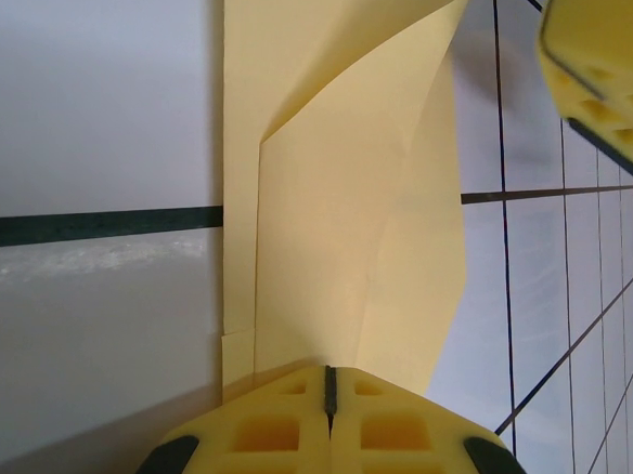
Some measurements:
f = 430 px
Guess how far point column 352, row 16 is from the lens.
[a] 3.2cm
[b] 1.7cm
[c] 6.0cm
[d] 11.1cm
[d]

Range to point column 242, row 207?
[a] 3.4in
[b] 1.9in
[a]

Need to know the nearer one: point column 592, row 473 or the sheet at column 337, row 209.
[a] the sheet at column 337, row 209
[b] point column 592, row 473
[a]

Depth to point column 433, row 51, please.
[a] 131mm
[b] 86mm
[a]

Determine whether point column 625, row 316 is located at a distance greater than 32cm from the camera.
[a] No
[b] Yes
[b]

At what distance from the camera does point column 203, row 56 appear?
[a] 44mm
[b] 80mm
[b]

